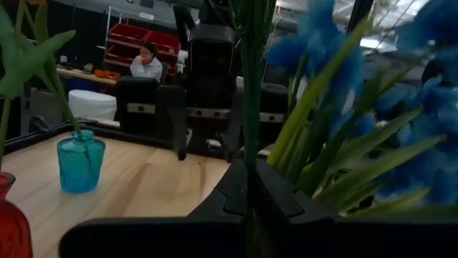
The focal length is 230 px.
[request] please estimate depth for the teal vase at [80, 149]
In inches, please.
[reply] About 14.7 inches from the camera.
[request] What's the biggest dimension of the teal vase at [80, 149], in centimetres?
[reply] 10.2 centimetres, roughly.
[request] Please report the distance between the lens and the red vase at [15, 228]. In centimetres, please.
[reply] Approximately 21.3 centimetres.
